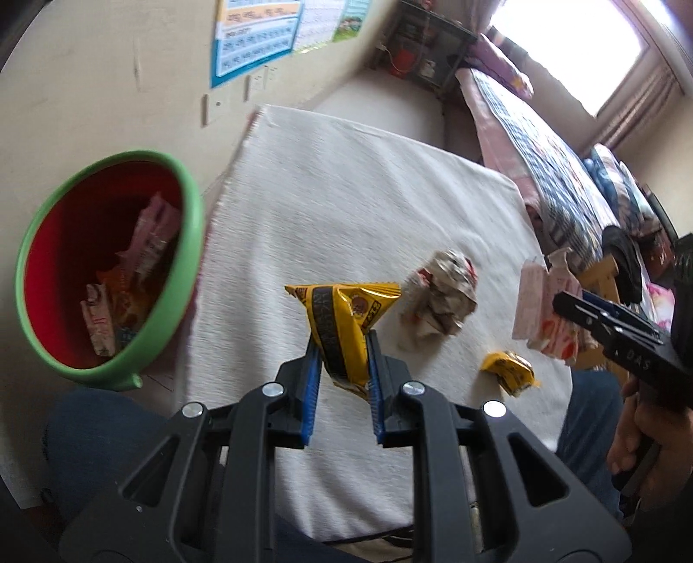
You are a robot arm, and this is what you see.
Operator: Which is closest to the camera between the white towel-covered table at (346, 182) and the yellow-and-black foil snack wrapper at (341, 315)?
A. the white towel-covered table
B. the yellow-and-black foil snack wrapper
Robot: B
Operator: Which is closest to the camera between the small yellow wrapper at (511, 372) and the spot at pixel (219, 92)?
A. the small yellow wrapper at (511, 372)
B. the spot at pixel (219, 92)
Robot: A
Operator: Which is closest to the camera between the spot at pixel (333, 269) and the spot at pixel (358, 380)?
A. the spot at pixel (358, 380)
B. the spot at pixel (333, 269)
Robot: A
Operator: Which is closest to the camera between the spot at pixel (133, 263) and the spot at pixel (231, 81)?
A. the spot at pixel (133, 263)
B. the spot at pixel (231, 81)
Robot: A
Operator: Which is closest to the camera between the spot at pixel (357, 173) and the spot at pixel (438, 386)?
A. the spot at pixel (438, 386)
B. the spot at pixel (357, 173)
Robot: A
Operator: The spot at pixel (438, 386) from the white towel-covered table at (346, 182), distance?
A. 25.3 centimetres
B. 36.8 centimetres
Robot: A
